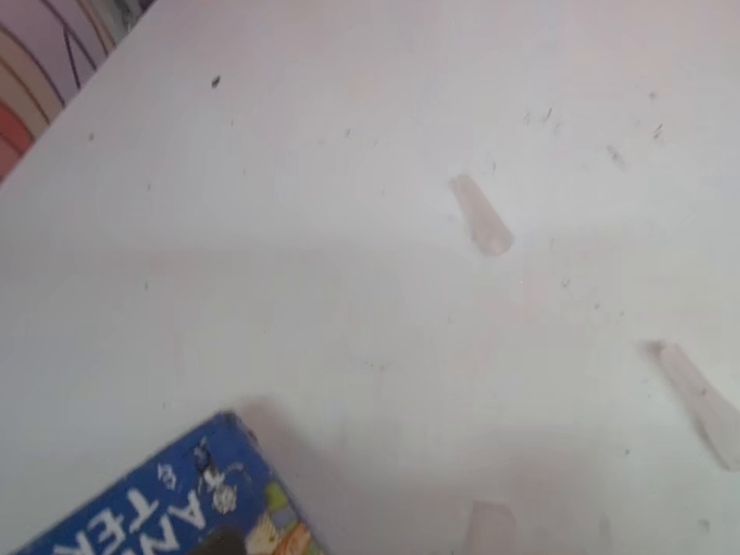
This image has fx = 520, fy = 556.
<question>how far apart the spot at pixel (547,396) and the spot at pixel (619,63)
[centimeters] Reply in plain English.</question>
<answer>Roughly 20.8 centimetres in a straight line.</answer>
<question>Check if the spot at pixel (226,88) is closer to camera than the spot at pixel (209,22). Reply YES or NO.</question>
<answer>YES</answer>
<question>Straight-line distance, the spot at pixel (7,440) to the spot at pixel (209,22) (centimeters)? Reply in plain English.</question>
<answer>Roughly 28.1 centimetres in a straight line.</answer>
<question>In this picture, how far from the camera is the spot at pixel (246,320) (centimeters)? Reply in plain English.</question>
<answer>22.3 centimetres, roughly.</answer>
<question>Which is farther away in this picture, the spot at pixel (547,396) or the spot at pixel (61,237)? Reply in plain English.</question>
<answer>It's the spot at pixel (61,237).</answer>
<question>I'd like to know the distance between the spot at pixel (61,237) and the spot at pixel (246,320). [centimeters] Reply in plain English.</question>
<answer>That's roughly 11.0 centimetres.</answer>
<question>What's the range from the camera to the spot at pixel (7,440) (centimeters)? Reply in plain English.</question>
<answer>I'd say 21.4 centimetres.</answer>
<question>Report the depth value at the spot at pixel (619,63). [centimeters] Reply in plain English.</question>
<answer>It's about 27.9 centimetres away.</answer>
